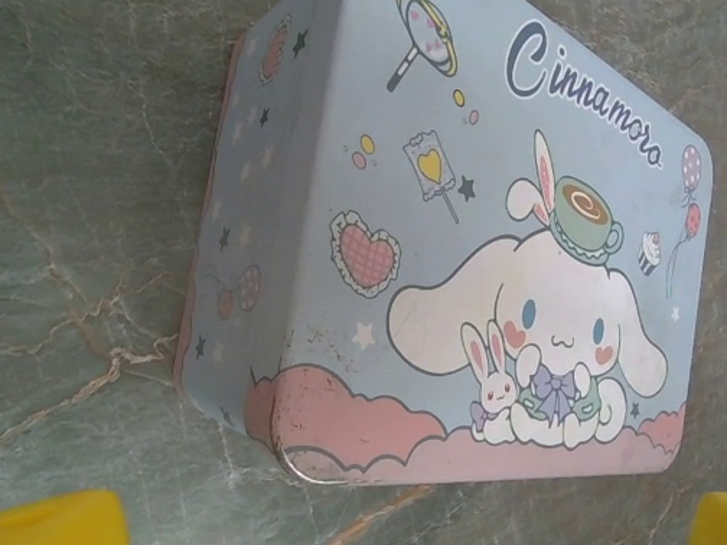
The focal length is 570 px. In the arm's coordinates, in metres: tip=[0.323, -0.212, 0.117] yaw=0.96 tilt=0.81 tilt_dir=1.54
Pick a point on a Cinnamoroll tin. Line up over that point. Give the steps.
Cinnamoroll tin: pixel (378, 134)
Where the gripper would land: (312, 473)
Offset right in the image ≈ 0.017 m
Offset up in the image ≈ 0.072 m
Image right, in the arm's axes = (cos(yaw), sin(yaw)) = (cos(0.96), sin(0.96)) = (0.574, 0.819)
Image up, in the arm's axes = (-sin(yaw), cos(yaw)) = (-0.819, 0.574)
Move = offset right · image right + offset up · image up = 0.017 · (0.574, 0.819) + 0.072 · (-0.819, 0.574) = (-0.049, 0.055) m
Target = tip + move = (0.323, -0.212) + (-0.049, 0.055) = (0.274, -0.157) m
Length of the move = √((-0.049)² + 0.055²) = 0.074 m
Lined up before moving (within 0.02 m)? 0.074 ≥ 0.02, so no
